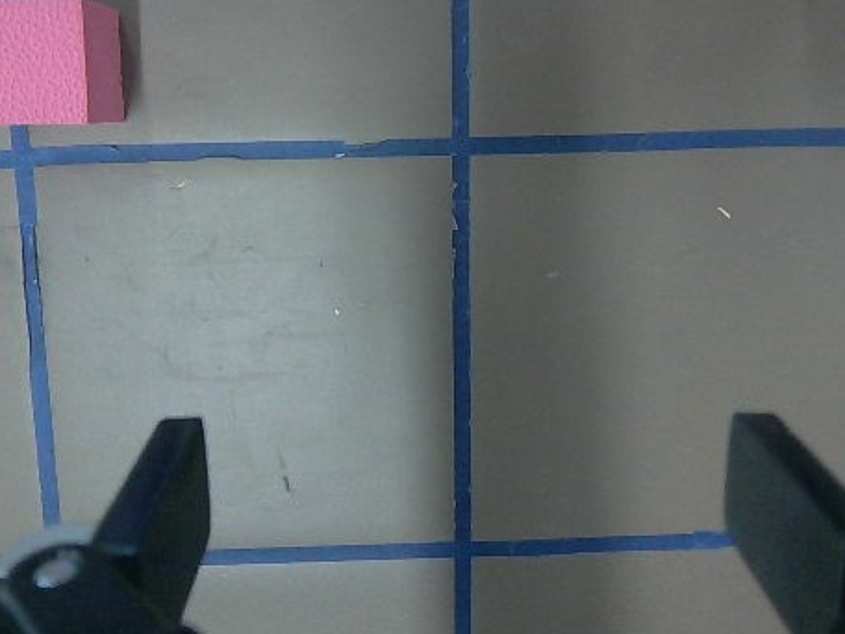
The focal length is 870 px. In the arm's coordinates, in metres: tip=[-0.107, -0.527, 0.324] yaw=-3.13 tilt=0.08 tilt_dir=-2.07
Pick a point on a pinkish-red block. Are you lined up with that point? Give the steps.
Pinkish-red block: at (37, 56)
Spot straight below the gripper: (415, 211)
Gap right in the image ≈ -0.178 m
Gap up in the image ≈ 0.085 m
Image right, in the arm's axes = (cos(yaw), sin(yaw)) = (cos(-3.13), sin(-3.13)) = (-1.000, -0.012)
Image up, in the arm's axes = (-sin(yaw), cos(yaw)) = (0.012, -1.000)
Move = gap right × image right + gap up × image up = -0.178 × (-1.000, -0.012) + 0.085 × (0.012, -1.000) = (0.179, -0.083) m
New position = tip + move = (-0.107, -0.527) + (0.179, -0.083) = (0.072, -0.610) m
Distance to move = √(0.179² + (-0.083)²) = 0.197 m
Lined up (within 0.02 m)? 0.197 ≥ 0.02, so no
